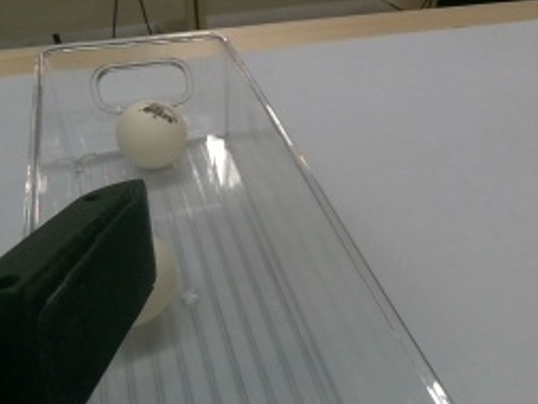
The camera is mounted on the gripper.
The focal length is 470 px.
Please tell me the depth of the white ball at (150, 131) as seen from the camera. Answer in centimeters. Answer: Around 26.1 cm
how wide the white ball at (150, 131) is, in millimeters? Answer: Around 39 mm
